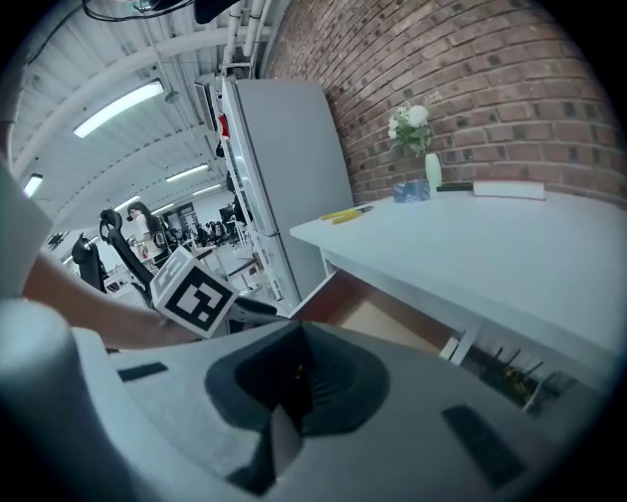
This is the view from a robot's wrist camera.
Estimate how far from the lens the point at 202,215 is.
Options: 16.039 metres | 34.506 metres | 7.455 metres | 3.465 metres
3.465 metres
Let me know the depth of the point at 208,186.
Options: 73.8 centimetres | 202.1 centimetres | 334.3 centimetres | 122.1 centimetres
334.3 centimetres
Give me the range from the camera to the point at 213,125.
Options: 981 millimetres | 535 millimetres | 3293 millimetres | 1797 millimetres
1797 millimetres
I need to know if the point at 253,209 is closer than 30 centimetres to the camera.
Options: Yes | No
No
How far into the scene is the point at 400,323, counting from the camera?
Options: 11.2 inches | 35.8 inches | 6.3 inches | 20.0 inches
11.2 inches
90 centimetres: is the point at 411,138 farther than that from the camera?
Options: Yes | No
No
